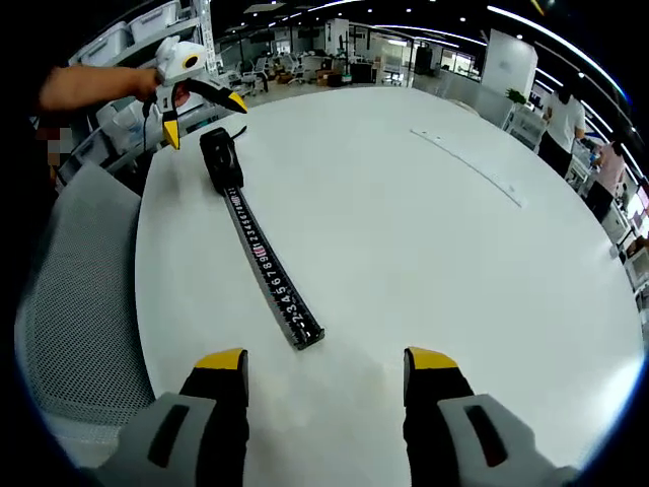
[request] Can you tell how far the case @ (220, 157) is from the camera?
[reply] 0.244 meters
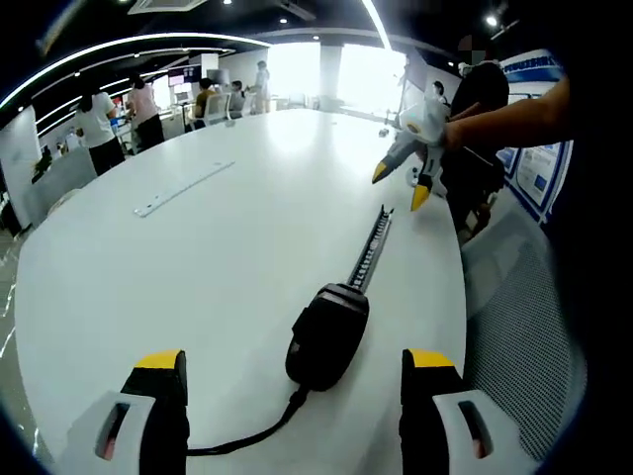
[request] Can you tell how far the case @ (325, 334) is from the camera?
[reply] 0.139 meters
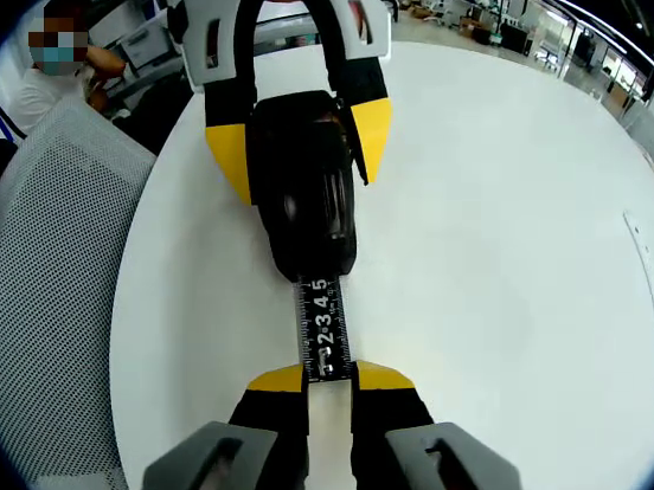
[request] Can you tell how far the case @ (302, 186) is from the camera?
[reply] 0.100 meters
